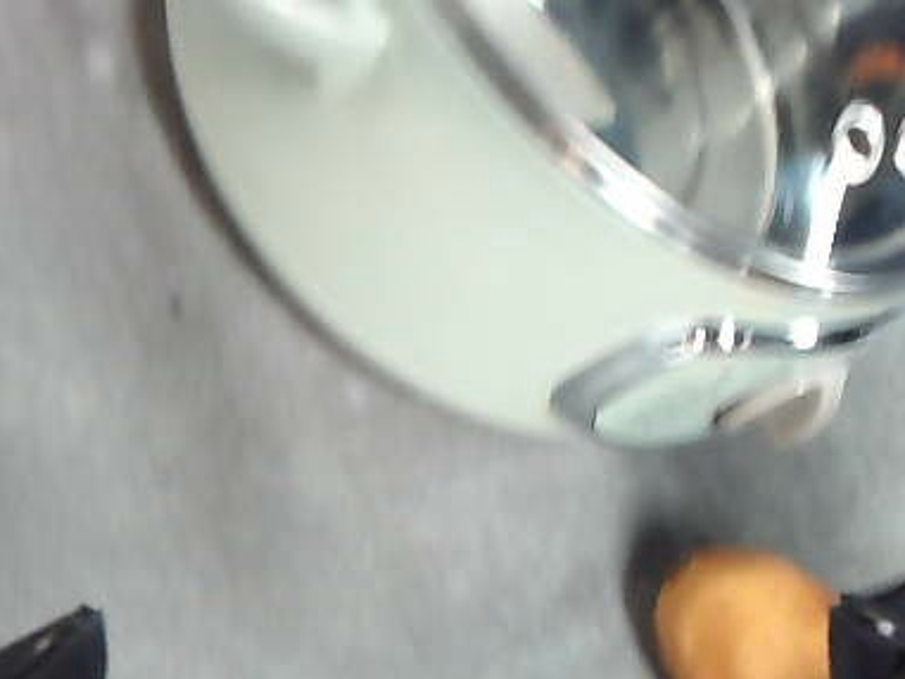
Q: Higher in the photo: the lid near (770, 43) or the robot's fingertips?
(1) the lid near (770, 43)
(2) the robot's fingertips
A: (1)
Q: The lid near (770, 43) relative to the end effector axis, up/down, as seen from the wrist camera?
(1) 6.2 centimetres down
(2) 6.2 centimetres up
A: (2)
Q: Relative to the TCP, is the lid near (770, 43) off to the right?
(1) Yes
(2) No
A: (1)
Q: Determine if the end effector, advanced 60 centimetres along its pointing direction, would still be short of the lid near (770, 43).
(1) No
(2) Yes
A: (1)
